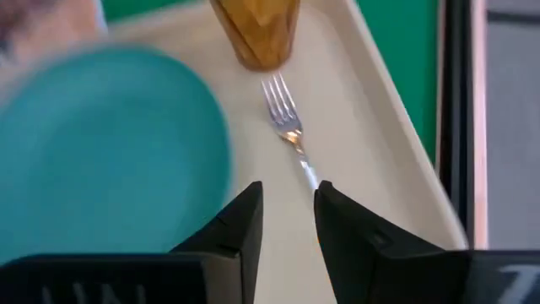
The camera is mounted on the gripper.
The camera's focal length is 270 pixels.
Input: If the photo is trimmed a little at a time from the top, which of the fork @ column 287, row 127 or the amber cup @ column 256, row 30 gets cut off first?
Output: the amber cup
Input: Suppose the image is a map with north at the top. Is the fork @ column 287, row 127 north of the amber cup @ column 256, row 30?
Output: no
